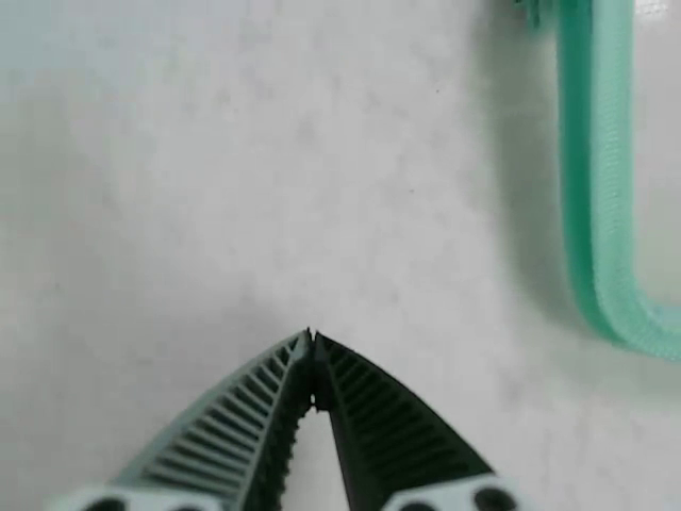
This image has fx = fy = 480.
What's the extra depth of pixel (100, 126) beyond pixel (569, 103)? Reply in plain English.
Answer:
Depth-wise, pixel (100, 126) exceeds pixel (569, 103) by 2.4 centimetres.
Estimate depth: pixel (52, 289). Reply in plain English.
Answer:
The camera sees pixel (52, 289) at a depth of 15.5 centimetres.
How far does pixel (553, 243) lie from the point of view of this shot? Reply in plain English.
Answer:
Pixel (553, 243) sits 15.4 centimetres from the camera.
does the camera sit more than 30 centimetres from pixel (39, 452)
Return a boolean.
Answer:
false
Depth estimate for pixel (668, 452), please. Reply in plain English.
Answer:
The distance between the camera and pixel (668, 452) comes out to 14.2 centimetres.
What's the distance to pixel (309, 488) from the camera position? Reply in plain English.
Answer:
The z-distance from the camera to pixel (309, 488) is 14.0 centimetres.
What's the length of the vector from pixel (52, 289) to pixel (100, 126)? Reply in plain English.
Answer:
The distance of pixel (52, 289) from pixel (100, 126) is about 5.7 centimetres.
